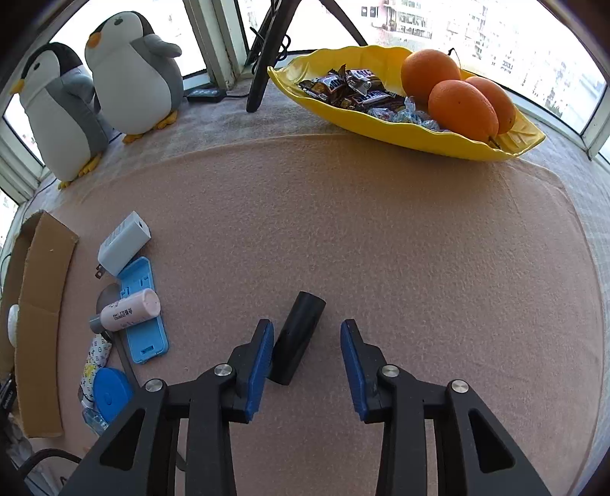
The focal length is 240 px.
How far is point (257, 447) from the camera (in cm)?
10.9
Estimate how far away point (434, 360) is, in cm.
12.0
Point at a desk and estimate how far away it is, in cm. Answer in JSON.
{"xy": [381, 229], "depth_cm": 15.4}
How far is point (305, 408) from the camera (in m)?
0.117
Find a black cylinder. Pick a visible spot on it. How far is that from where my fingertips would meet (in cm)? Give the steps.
Where the fingertips would meet: pixel (308, 330), depth ~ 12.9 cm
Black cylinder: pixel (296, 336), depth ~ 12.0 cm
Forward = object depth - fingertip depth = 12.0 - 12.9 = -0.9 cm
Right of the fingertips ~ -0.7 cm
Down from the fingertips ~ 0.1 cm
Distance = sqrt(forward**2 + right**2 + down**2) = sqrt((-0.9)**2 + (-0.7)**2 + 0.1**2) = 1.1 cm
